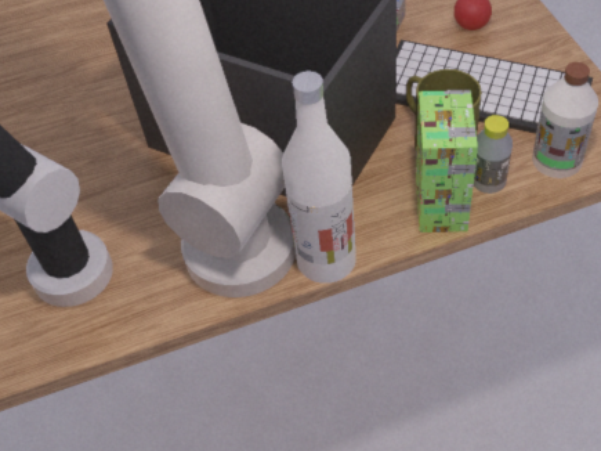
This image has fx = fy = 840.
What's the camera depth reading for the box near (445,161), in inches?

I'd estimate 38.6 inches.

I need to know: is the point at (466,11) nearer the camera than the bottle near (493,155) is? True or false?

false

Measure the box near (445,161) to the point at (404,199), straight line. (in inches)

Close to 6.1 inches.

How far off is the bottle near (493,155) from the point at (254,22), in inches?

Around 15.7 inches.

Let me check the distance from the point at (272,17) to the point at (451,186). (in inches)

14.6 inches or so.

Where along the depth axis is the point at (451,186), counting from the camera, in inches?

That's 40.0 inches.

